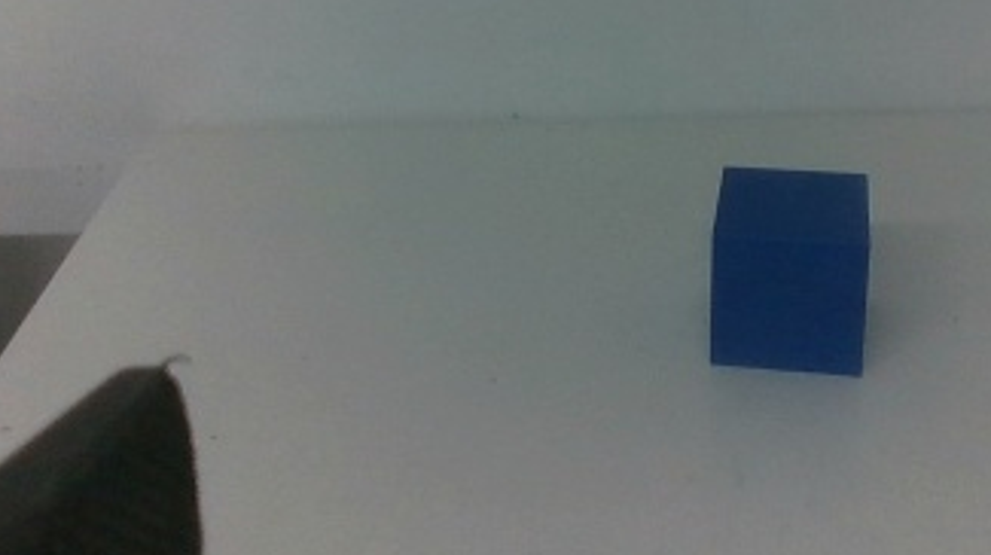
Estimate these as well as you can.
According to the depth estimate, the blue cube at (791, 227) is 17.8 inches from the camera.
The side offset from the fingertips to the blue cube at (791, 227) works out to 2.7 inches right.
